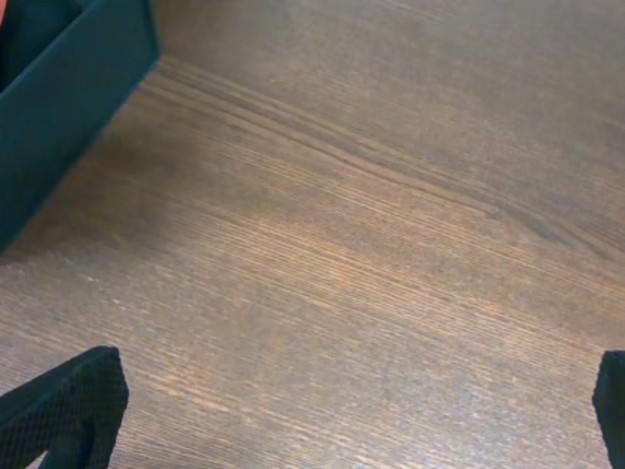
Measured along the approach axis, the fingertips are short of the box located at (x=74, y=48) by 0.203 m.
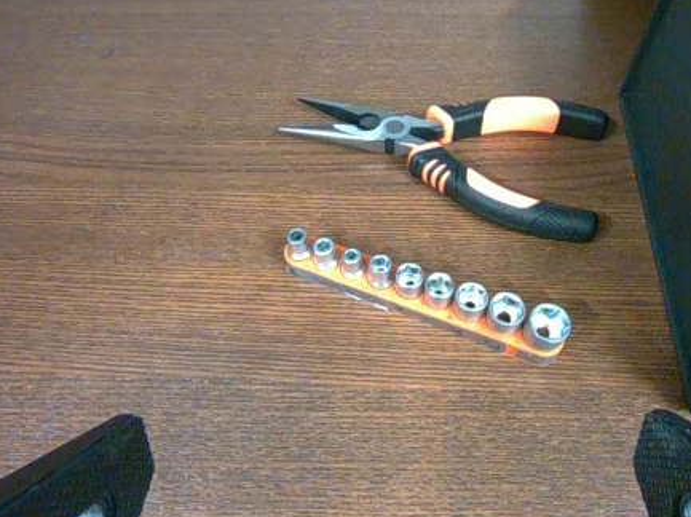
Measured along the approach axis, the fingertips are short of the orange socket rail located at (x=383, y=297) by 0.115 m.
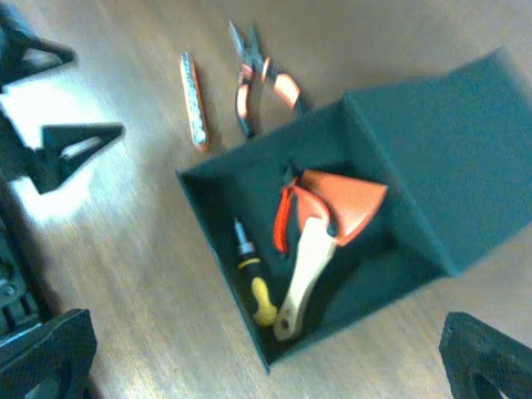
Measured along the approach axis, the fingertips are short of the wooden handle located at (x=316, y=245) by 0.251 m.
